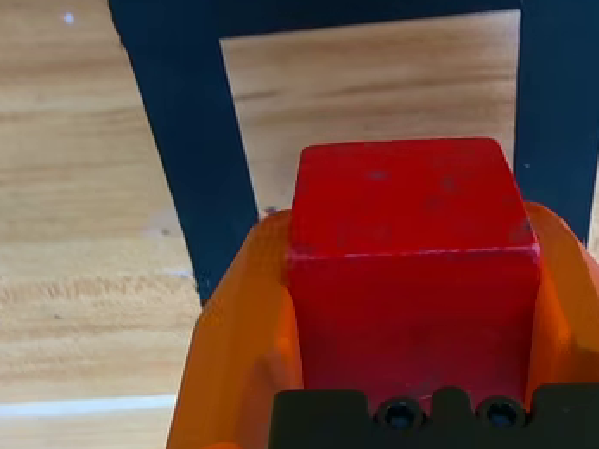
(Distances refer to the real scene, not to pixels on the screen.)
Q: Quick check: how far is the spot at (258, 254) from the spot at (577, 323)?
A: 5 centimeters
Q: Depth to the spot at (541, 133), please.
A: 15 centimeters
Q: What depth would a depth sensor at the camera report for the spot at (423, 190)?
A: 12 centimeters
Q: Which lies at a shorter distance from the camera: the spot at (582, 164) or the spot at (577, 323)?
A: The spot at (577, 323)
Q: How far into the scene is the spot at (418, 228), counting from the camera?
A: 11 centimeters
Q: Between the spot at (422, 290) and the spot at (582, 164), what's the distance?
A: 7 centimeters
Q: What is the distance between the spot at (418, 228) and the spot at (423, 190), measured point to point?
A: 1 centimeter
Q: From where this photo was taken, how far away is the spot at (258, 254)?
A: 12 centimeters
